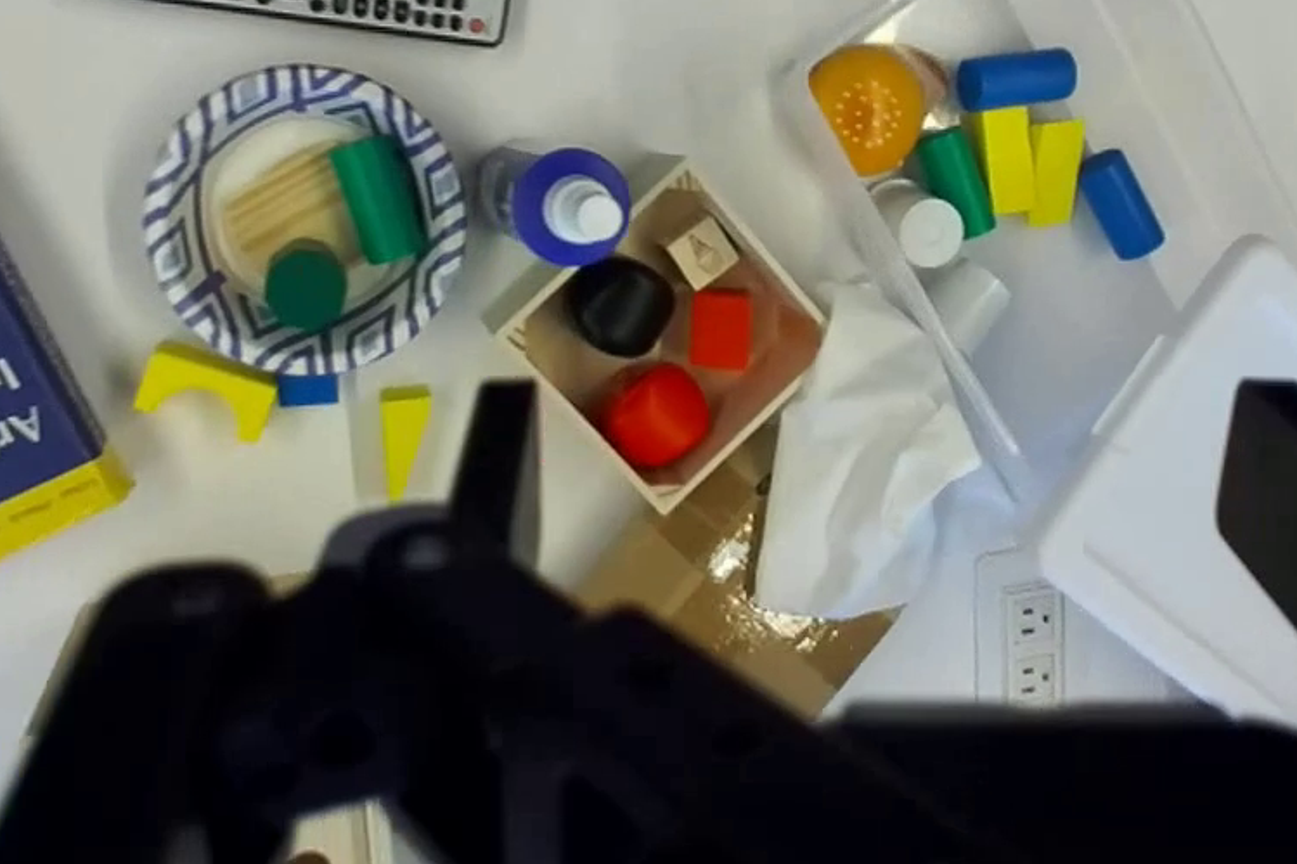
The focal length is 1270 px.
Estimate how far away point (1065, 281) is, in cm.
77.2
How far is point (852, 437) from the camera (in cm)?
66.7
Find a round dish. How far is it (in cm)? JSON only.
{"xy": [302, 90], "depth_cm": 61.2}
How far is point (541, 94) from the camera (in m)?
0.678
